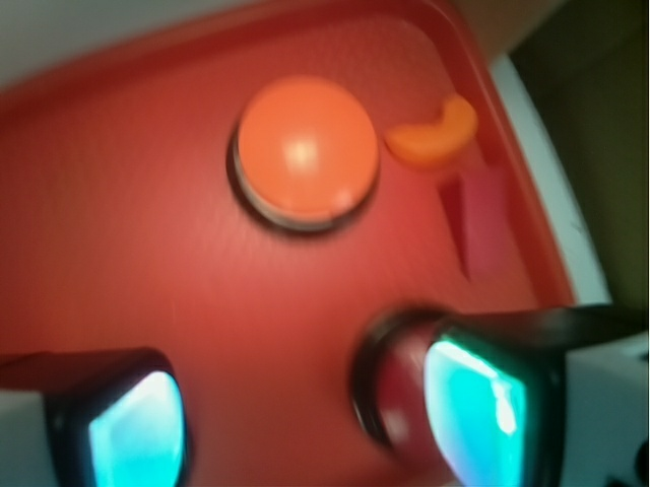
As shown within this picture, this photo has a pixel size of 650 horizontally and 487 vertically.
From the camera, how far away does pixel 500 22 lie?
0.601ft

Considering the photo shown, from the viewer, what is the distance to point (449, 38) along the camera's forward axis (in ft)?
0.688

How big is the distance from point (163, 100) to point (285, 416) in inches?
7.75

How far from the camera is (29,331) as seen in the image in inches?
6.83

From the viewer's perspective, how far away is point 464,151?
21.2 cm

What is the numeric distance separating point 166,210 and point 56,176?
2.66 inches

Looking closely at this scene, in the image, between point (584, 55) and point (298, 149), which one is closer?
point (298, 149)

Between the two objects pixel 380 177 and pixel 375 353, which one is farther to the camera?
pixel 380 177

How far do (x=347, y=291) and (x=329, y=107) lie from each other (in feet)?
0.333

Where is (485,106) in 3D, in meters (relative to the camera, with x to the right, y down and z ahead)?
(0.111, -0.090, 0.204)

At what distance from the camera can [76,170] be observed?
185 millimetres

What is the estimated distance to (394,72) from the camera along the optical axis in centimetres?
21.2

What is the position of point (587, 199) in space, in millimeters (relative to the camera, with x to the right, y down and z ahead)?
(197, -35, 221)

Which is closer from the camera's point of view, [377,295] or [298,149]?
[298,149]

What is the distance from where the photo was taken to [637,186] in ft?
0.631

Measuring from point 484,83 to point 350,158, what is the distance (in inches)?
4.44

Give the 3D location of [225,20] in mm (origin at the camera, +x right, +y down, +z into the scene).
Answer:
(-49, -134, 189)

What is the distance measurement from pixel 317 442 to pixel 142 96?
0.742 ft

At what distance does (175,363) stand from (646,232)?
30.4cm

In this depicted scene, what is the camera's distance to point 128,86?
0.632 ft

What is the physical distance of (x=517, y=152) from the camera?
0.657ft
